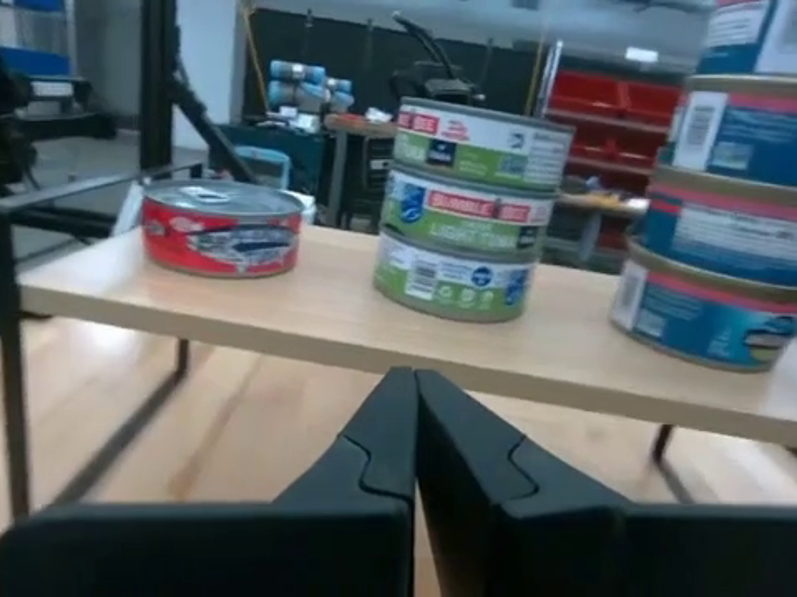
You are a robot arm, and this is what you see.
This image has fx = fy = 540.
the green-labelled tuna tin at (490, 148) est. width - 3.0 centimeters
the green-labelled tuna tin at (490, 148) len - 7.8 centimeters
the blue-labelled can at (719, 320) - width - 4.1 centimeters
